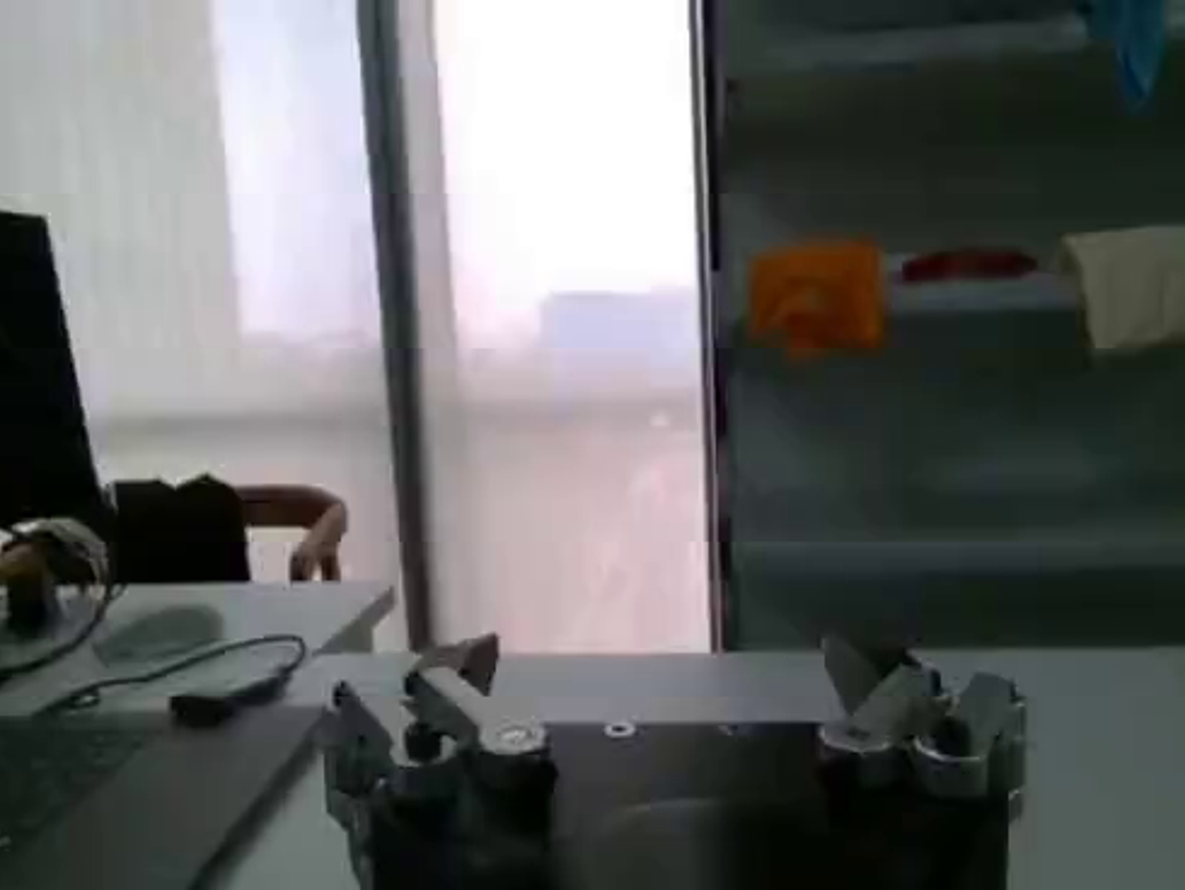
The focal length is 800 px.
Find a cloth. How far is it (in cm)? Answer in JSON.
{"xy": [1157, 274], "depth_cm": 105.7}
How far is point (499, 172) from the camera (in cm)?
171.8
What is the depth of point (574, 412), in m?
1.764
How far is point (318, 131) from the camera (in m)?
1.776
